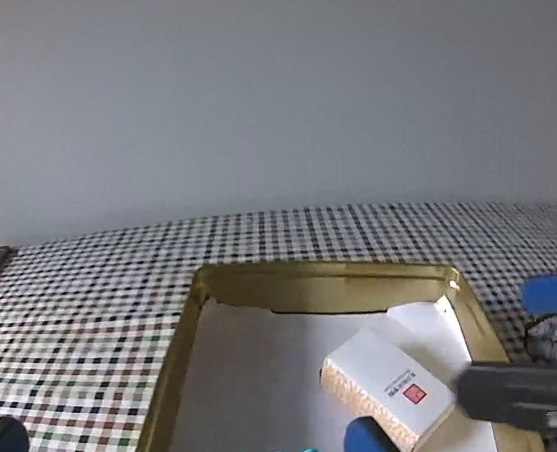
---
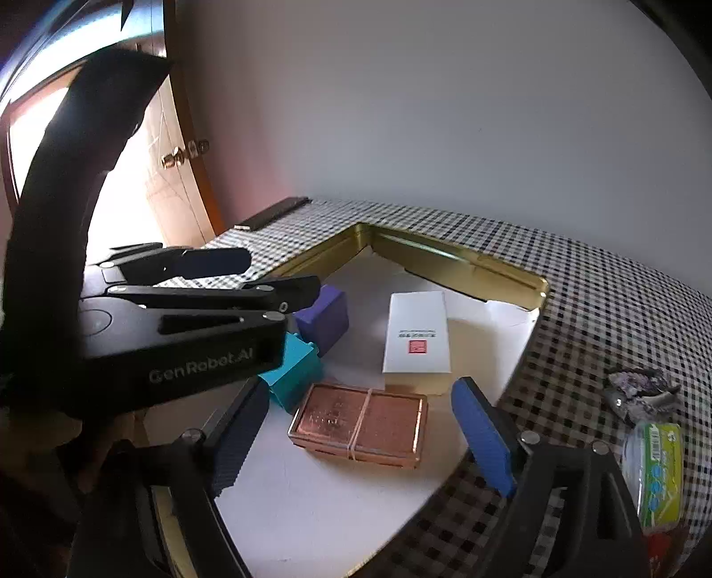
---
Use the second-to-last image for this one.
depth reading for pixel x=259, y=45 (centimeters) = 40.4
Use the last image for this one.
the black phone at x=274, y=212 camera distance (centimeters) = 50.6
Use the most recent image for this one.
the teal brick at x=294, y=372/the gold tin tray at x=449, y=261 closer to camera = teal brick
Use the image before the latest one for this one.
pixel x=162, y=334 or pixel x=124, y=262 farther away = pixel x=124, y=262
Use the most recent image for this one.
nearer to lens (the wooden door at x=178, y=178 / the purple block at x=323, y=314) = purple block
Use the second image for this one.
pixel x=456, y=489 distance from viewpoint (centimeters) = 11.7
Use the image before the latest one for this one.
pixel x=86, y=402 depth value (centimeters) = 21.1
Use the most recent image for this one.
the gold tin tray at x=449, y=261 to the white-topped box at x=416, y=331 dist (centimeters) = 8.8
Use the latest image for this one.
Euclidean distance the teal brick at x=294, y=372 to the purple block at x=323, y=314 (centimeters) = 4.7
